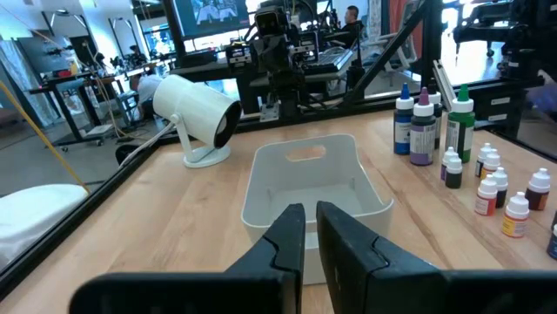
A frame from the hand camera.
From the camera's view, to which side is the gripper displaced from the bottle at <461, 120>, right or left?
left

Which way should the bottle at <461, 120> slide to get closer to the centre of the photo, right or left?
left

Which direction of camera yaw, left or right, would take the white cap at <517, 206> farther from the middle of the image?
left

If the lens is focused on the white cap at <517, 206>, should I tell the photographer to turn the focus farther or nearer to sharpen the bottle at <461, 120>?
farther

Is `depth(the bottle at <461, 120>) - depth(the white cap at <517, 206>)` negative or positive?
positive

